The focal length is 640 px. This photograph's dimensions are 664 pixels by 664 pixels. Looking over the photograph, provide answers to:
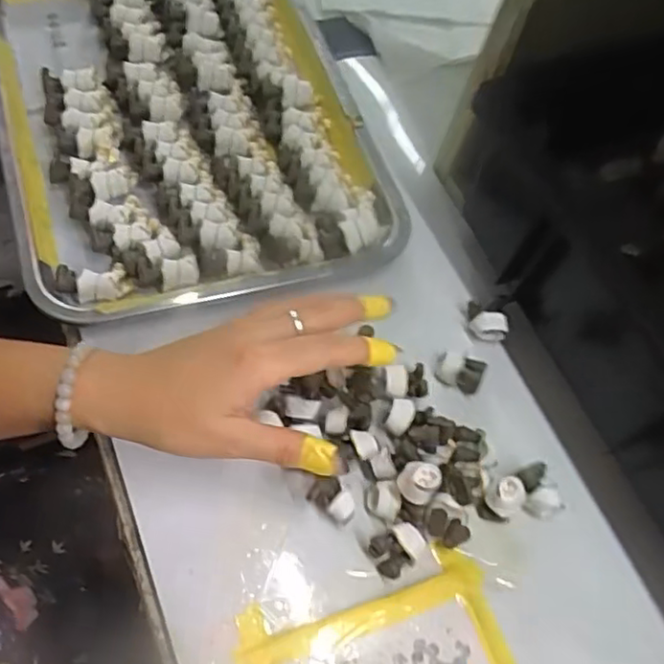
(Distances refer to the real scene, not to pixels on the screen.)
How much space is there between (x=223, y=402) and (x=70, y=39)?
1.343 ft

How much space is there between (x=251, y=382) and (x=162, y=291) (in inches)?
5.58

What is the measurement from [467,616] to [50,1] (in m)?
0.577

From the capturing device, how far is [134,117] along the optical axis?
1.599ft

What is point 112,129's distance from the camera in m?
0.485

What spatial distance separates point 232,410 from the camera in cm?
30.4

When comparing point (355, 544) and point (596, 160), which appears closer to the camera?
point (355, 544)

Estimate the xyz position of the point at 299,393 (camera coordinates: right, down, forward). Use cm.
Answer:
(-2.1, 3.8, 37.9)

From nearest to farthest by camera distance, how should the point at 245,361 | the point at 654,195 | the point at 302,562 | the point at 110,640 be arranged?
the point at 245,361, the point at 302,562, the point at 110,640, the point at 654,195

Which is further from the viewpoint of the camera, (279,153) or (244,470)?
(279,153)

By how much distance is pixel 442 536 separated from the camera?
1.187 ft

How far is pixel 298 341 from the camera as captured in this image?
31.5 cm

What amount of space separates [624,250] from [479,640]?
28.8cm

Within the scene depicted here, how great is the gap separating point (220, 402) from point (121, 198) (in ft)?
0.704

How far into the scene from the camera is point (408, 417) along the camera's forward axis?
1.299 feet

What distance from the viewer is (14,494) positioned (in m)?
0.505

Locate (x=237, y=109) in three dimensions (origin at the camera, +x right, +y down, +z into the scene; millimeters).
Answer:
(-76, -166, 511)

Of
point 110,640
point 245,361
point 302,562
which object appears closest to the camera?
point 245,361

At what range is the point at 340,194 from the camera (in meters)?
0.472

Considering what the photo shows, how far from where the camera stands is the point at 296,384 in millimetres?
379

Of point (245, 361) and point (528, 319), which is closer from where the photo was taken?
point (245, 361)

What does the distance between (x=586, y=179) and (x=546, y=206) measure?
0.130 feet

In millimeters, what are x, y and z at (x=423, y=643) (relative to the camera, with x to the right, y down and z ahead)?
(48, 168, 337)
